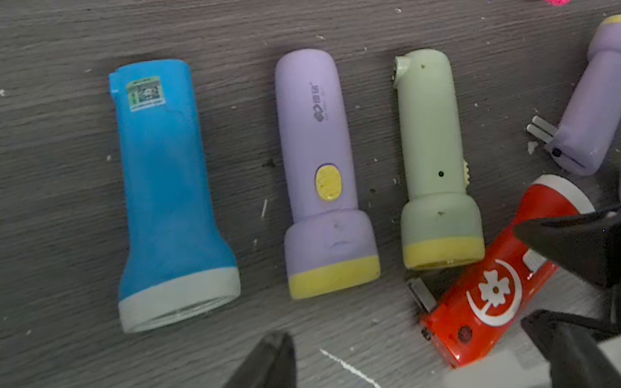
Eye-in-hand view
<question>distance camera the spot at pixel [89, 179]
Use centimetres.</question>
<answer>approximately 26.6 centimetres</answer>
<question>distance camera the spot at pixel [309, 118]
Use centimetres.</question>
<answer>approximately 24.8 centimetres</answer>
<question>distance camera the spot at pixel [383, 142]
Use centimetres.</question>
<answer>approximately 29.3 centimetres</answer>
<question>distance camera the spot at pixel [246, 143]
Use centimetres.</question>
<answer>approximately 28.1 centimetres</answer>
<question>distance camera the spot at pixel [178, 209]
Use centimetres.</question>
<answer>approximately 23.4 centimetres</answer>
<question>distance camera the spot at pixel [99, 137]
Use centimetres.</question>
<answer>approximately 27.0 centimetres</answer>
